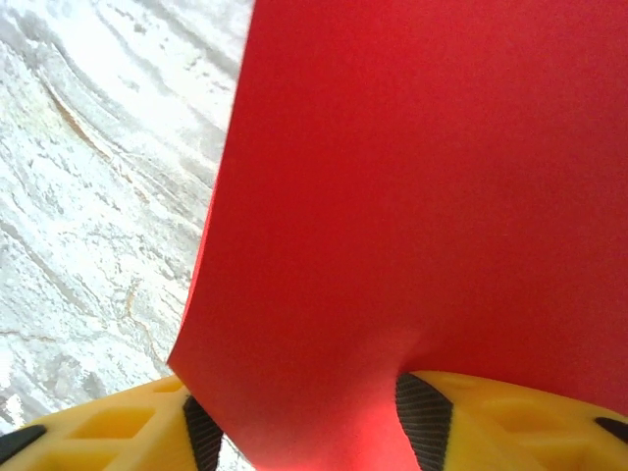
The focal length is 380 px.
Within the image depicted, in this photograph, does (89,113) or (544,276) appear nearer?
(544,276)

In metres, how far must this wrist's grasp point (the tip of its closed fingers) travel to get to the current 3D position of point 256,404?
0.02

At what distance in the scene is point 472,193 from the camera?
7.0 centimetres

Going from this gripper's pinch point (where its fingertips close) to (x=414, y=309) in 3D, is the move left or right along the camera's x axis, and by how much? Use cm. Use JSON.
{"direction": "right", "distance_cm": 1.9}

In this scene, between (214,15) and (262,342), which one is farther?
(262,342)

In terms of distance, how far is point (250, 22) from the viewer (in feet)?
0.23

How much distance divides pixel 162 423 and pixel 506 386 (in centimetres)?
6.4

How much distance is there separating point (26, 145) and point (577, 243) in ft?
0.46

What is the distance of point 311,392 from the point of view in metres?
0.09

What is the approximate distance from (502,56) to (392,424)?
3.24 inches

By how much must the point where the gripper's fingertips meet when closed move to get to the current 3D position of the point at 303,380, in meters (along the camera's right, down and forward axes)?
(-0.004, 0.000, 0.001)

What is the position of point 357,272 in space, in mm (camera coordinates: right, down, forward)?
(9, 8, 81)

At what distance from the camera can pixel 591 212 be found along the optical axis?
6.6 cm

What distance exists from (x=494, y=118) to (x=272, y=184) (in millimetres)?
44

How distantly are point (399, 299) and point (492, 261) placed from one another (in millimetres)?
19

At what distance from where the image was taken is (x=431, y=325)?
79 mm

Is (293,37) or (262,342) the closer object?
(293,37)

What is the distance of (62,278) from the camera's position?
0.13 m

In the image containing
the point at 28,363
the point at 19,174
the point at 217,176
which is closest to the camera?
the point at 217,176

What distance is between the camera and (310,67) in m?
0.07

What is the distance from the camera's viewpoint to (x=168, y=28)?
79 millimetres

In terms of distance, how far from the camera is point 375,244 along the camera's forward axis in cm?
7.8

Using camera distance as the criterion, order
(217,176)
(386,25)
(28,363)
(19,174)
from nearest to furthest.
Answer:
(386,25)
(217,176)
(19,174)
(28,363)

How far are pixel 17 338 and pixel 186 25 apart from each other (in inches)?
5.90

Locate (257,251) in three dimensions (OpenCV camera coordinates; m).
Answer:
(-0.013, 0.004, 0.088)

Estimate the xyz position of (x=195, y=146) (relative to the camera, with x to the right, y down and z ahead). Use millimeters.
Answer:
(-27, -20, 88)

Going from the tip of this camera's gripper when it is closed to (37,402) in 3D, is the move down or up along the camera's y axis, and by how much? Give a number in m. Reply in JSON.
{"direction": "down", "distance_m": 0.040}
